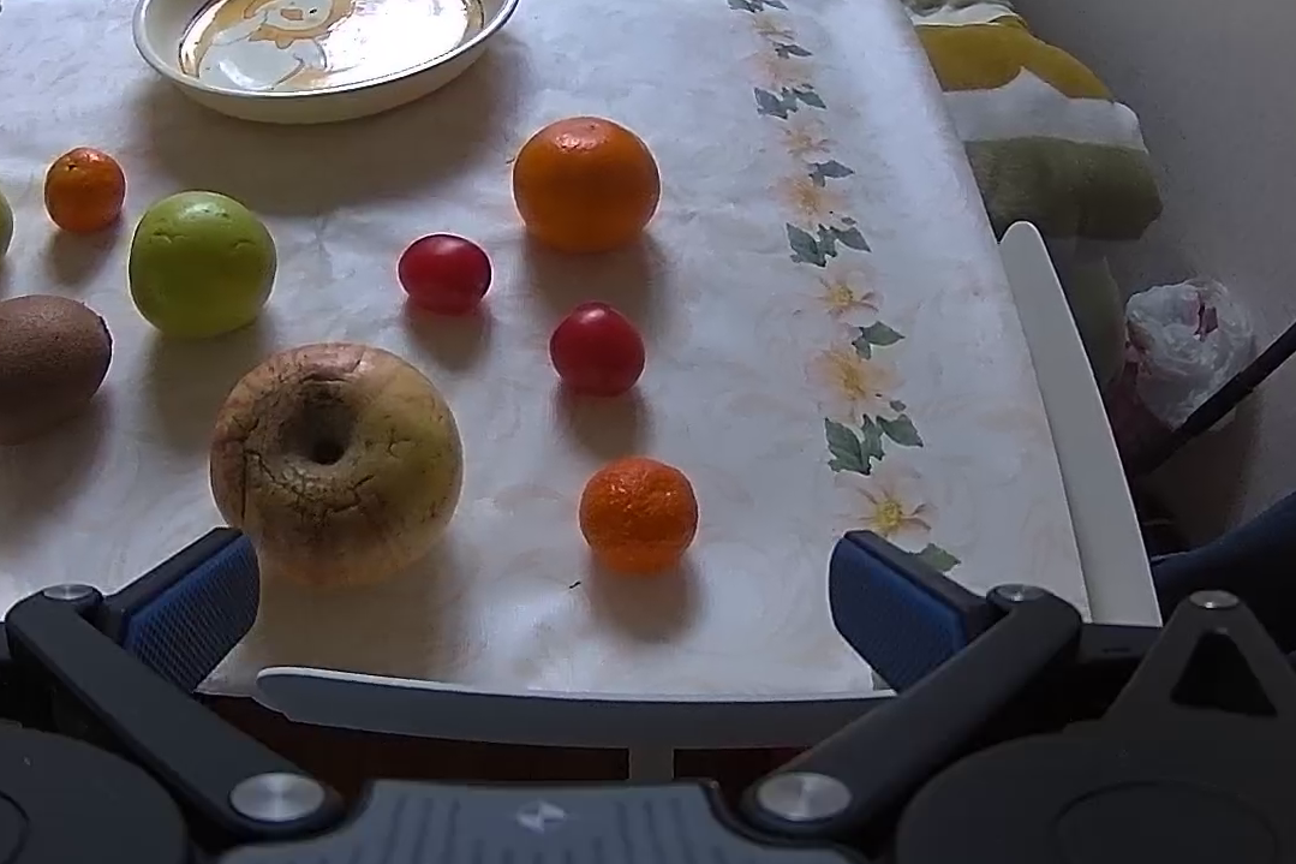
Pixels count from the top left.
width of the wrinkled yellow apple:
0.071 meters.
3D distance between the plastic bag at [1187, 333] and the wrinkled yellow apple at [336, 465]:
0.802 meters.
